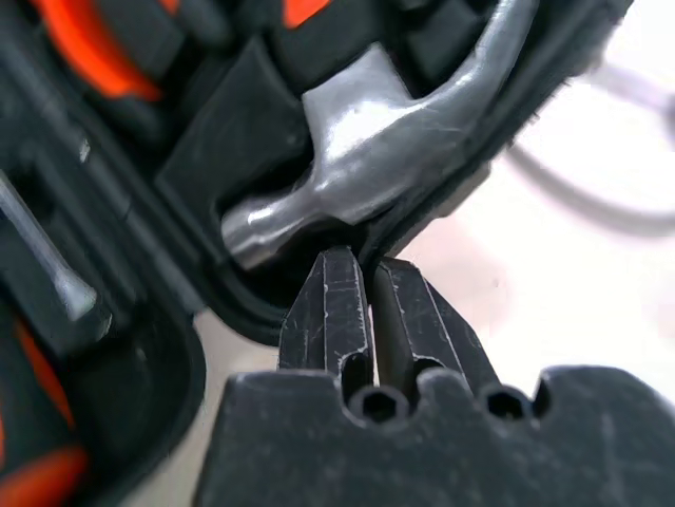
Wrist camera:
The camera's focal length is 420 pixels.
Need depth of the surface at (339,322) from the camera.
Close to 2.7in.
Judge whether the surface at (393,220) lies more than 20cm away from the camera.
No.
